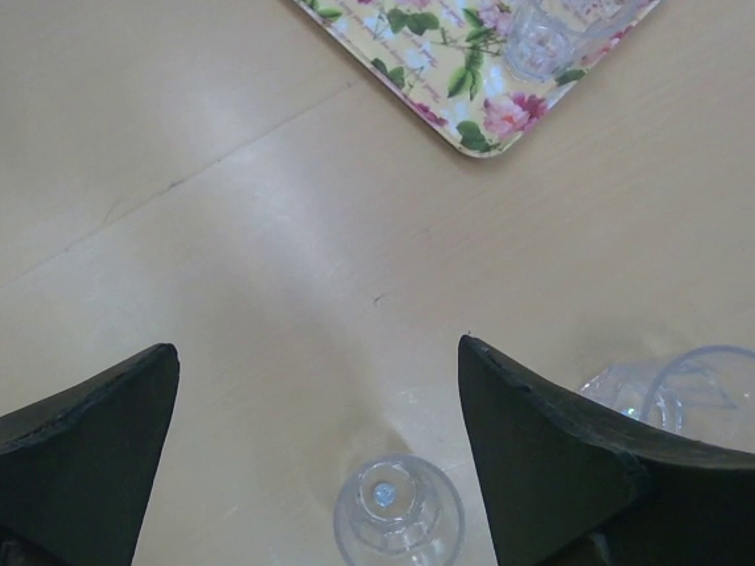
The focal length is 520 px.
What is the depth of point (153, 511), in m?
0.32
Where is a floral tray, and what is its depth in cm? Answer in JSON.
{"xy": [428, 27], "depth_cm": 36.6}
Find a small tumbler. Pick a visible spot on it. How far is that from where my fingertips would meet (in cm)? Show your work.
Where the fingertips would meet: pixel (317, 352), depth ≈ 14.9 cm
Small tumbler: pixel (574, 4), depth ≈ 36.8 cm
Forward = object depth - fingertip depth = 36.8 - 14.9 = 21.9 cm
Right of the fingertips ≈ 17.6 cm
Down from the fingertips ≈ -21.9 cm
Total distance = sqrt(forward^2 + right^2 + down^2) = sqrt(21.9^2 + 17.6^2 + (-21.9)^2) = 35.6 cm
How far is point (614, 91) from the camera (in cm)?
36.2
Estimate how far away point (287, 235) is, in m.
0.35
